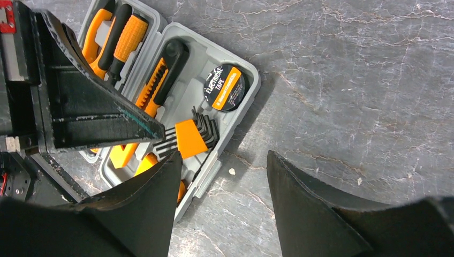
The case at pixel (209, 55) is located 5 in from the end effector's fingertips.
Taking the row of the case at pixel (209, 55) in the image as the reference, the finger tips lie below it.
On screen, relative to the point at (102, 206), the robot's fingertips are higher.
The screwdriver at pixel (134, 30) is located 8 in from the end effector's fingertips.
